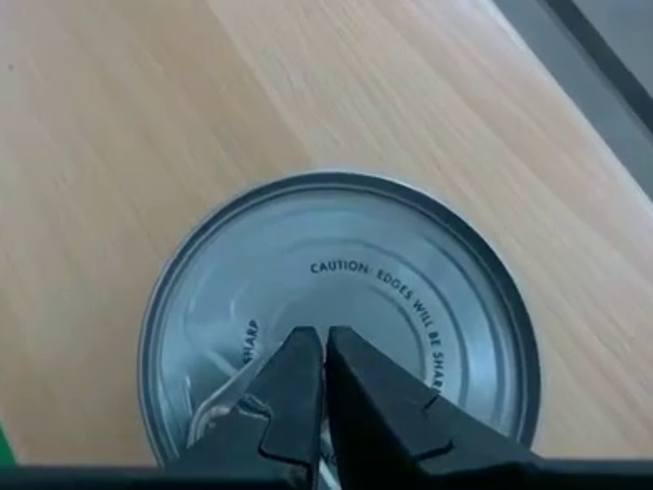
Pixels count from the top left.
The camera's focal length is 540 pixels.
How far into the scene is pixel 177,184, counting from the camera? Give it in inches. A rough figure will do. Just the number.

6

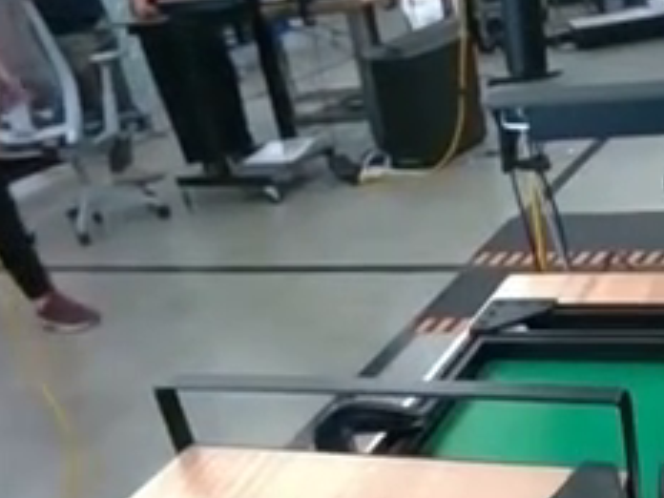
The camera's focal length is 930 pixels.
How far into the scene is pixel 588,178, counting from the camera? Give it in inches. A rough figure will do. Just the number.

151

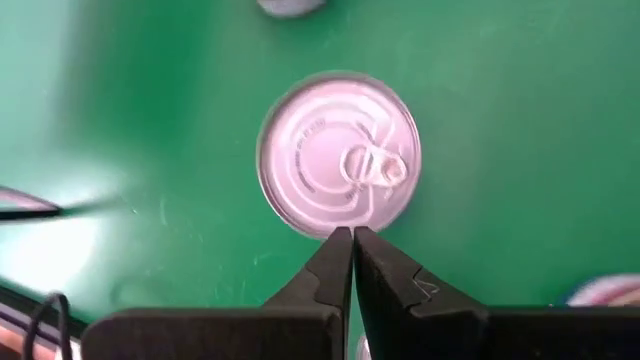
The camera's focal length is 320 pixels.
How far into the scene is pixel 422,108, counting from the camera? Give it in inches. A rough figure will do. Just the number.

8

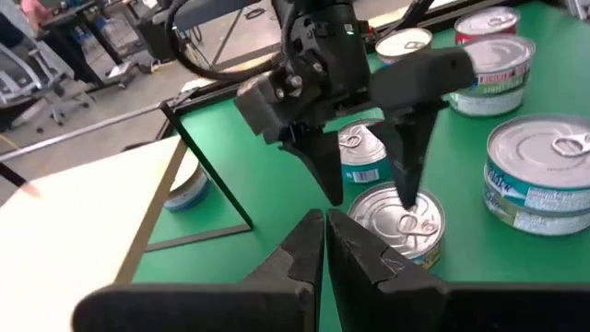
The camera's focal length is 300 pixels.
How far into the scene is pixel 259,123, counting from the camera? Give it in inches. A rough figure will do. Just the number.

8

